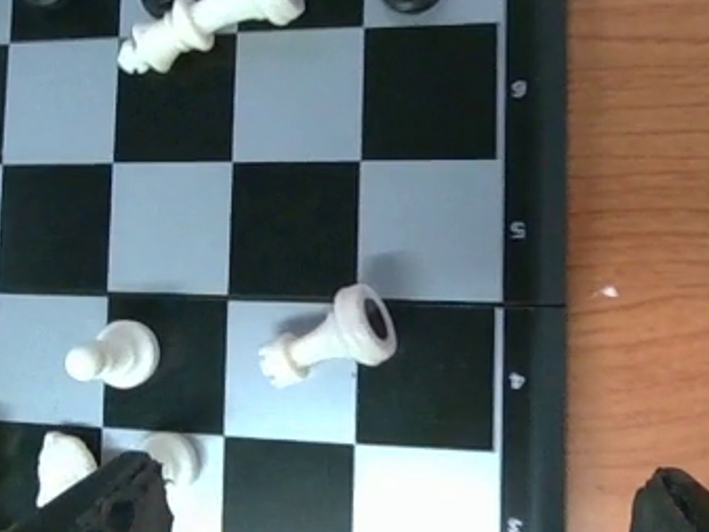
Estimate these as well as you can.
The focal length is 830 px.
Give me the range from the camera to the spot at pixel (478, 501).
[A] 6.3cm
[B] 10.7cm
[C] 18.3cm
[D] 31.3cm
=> [C] 18.3cm
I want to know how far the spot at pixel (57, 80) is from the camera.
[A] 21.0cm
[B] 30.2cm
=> [A] 21.0cm
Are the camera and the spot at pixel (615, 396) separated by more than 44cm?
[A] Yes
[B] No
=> [B] No
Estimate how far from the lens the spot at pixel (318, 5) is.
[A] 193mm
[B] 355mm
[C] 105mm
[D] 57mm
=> [A] 193mm
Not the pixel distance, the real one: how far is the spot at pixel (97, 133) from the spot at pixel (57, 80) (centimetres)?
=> 1.8cm.
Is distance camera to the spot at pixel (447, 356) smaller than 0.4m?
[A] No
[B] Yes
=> [B] Yes
